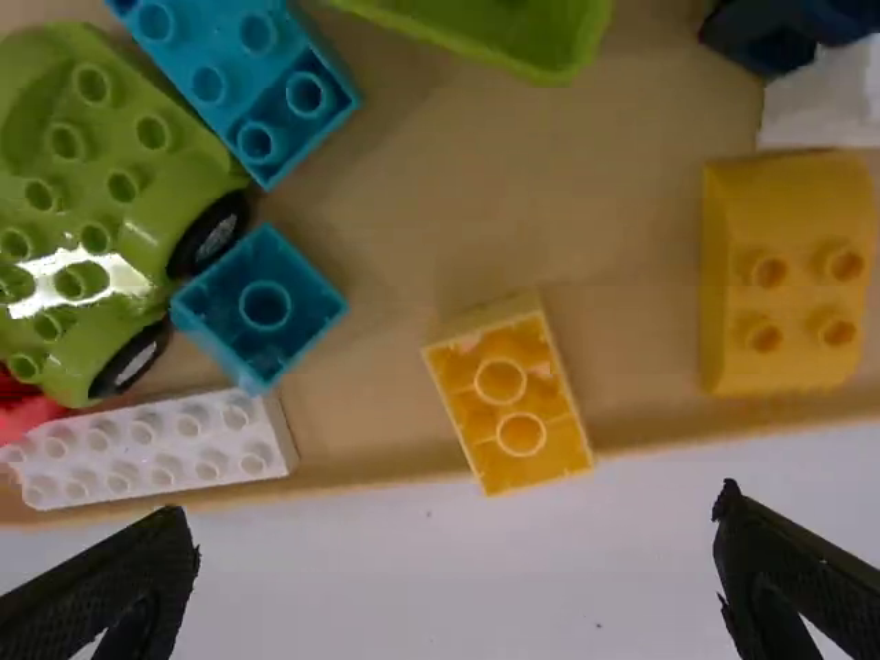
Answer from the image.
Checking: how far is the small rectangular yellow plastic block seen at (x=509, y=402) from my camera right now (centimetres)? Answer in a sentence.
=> The camera is separated from the small rectangular yellow plastic block seen at (x=509, y=402) by 13.9 cm.
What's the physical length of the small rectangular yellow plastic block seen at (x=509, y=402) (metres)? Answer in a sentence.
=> The object referred to as the small rectangular yellow plastic block seen at (x=509, y=402) is roughly 0.049 m long.
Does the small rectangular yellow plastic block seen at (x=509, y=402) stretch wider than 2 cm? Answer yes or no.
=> Yes
